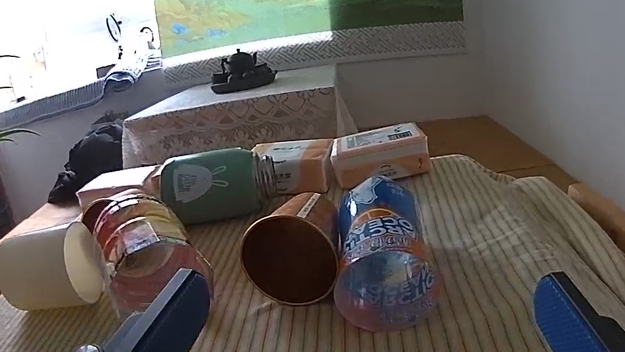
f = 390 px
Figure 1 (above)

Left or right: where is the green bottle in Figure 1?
Left.
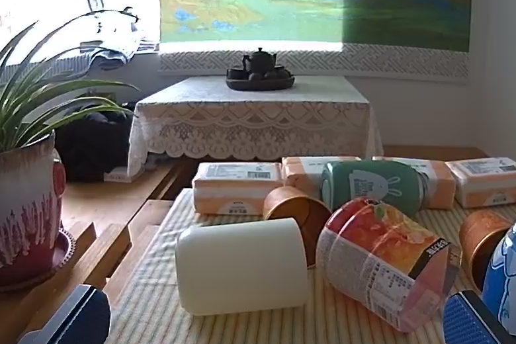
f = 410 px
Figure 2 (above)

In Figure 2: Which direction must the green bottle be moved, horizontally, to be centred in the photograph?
Left.
